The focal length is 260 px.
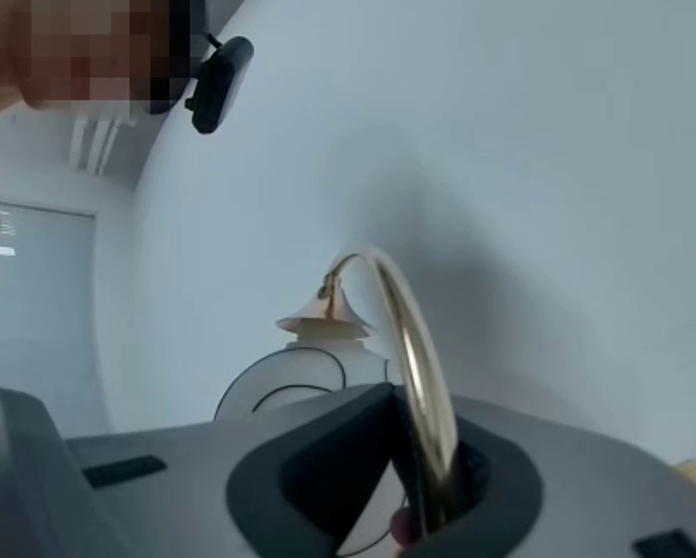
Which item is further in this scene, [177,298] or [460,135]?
[177,298]

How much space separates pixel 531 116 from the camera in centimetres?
24.9

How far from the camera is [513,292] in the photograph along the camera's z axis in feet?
0.907

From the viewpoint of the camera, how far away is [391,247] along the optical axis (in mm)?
379

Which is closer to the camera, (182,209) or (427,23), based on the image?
(427,23)

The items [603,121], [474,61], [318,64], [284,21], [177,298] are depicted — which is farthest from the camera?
[177,298]

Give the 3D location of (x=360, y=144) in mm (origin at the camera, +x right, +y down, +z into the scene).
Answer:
(16, -232, 415)

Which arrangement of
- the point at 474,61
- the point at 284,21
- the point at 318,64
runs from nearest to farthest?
the point at 474,61 < the point at 318,64 < the point at 284,21

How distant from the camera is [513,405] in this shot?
27.3 cm

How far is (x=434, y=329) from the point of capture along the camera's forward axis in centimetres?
34.0

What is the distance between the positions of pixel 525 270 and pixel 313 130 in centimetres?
47.0

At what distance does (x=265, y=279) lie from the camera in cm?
56.4

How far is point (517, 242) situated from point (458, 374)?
7.40 inches

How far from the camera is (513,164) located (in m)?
0.270

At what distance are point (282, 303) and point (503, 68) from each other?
0.564m

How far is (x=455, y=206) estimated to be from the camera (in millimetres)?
320

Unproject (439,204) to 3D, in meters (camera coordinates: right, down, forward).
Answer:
(0.125, -0.102, 0.334)

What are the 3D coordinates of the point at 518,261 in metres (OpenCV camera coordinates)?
(0.205, -0.018, 0.272)

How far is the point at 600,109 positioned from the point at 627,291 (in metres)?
0.233

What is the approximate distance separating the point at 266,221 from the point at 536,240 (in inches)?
20.29

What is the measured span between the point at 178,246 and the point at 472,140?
105.0cm

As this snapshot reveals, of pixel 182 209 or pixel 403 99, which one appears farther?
pixel 182 209

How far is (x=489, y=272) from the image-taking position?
29.4 centimetres
